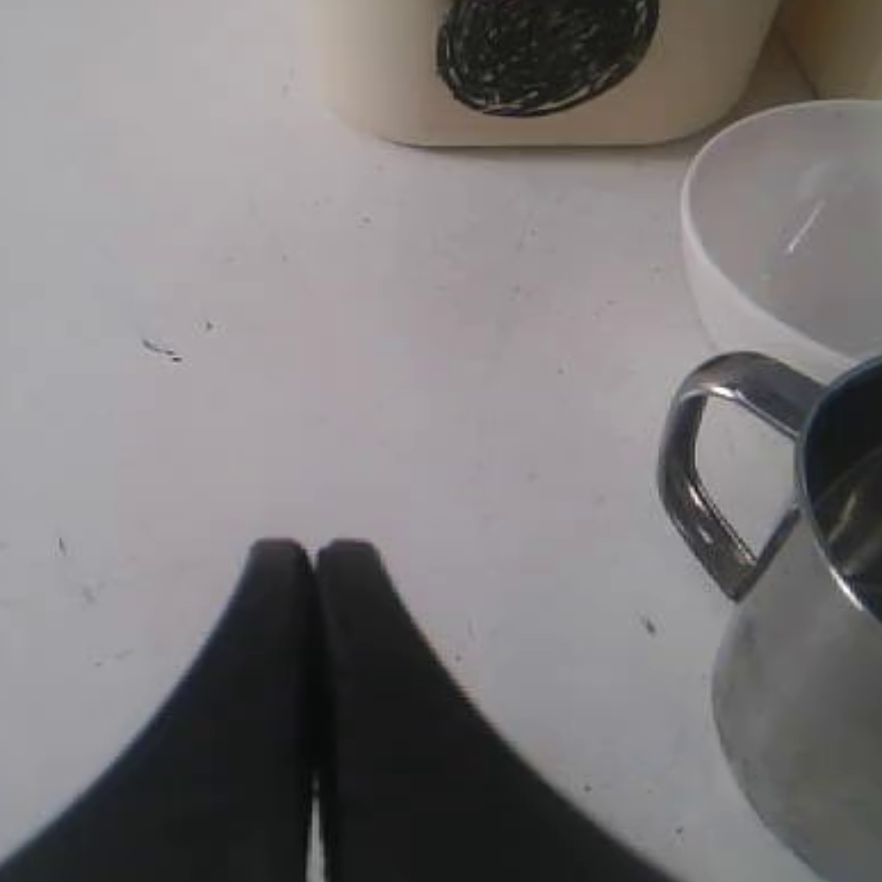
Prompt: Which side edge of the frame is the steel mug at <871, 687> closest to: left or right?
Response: right

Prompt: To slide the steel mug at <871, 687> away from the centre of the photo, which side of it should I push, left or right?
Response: left

